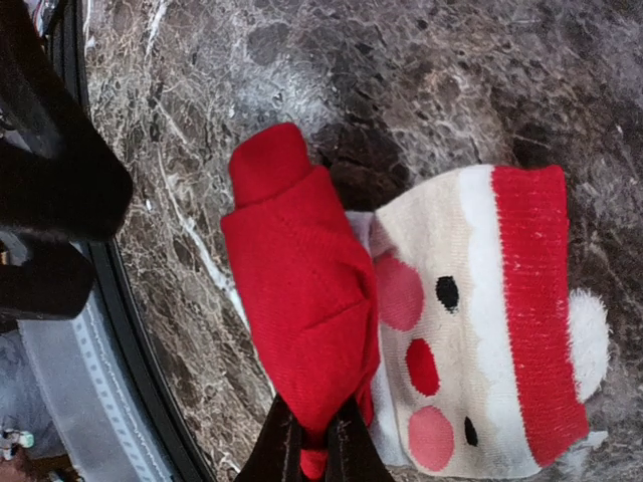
> Say the white pompom is blown leftward. Does it drift toward the edge or the middle of the image?
Options: the edge | the middle
the middle
> Measured horizontally, which side edge of the photo is a longer distance from the white pompom: left or right?
Options: left | right
left
